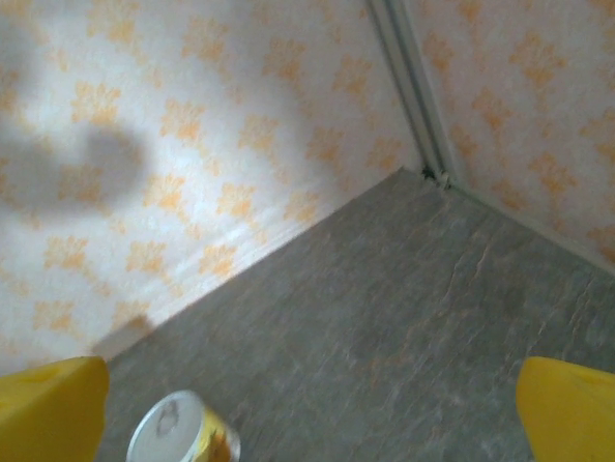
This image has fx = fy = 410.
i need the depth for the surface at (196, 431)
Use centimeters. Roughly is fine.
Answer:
34 cm.
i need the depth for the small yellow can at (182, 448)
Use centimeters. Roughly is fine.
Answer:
33 cm.
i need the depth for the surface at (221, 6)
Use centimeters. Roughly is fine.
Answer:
44 cm.
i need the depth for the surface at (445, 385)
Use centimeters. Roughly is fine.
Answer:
33 cm.
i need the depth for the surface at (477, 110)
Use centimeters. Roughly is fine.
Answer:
46 cm.
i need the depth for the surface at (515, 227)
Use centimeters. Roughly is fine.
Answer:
43 cm.
